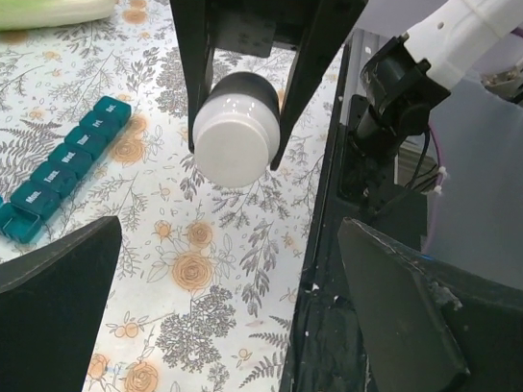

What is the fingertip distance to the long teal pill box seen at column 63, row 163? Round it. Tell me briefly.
approx 31 centimetres
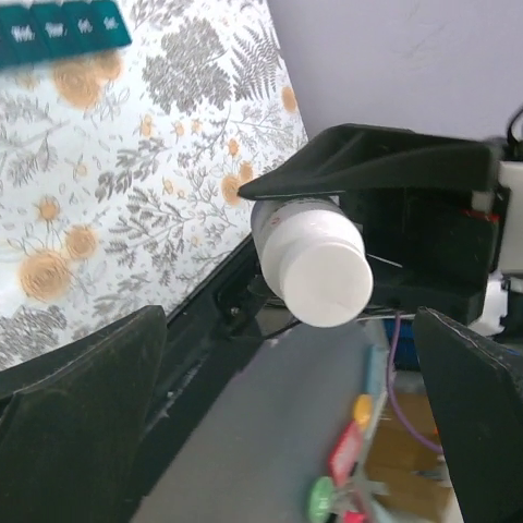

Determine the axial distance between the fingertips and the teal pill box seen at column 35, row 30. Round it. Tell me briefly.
I'd say 26 centimetres.
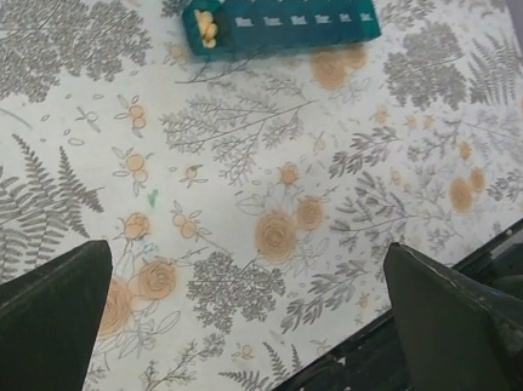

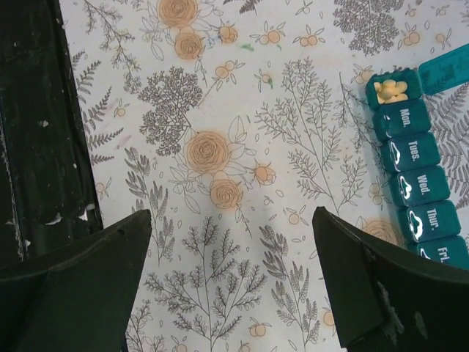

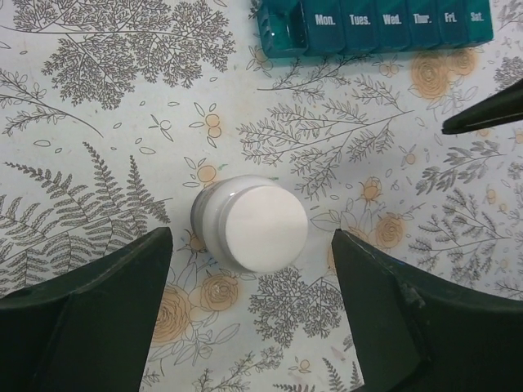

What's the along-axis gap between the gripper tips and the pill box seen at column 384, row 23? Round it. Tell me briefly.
It's 17 centimetres.
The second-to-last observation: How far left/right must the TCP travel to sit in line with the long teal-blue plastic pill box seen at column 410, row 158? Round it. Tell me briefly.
My estimate is 14 centimetres to the right.
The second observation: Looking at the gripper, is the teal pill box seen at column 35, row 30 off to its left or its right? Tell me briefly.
My answer: left.
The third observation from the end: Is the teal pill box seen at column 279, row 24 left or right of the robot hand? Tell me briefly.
Looks like right.
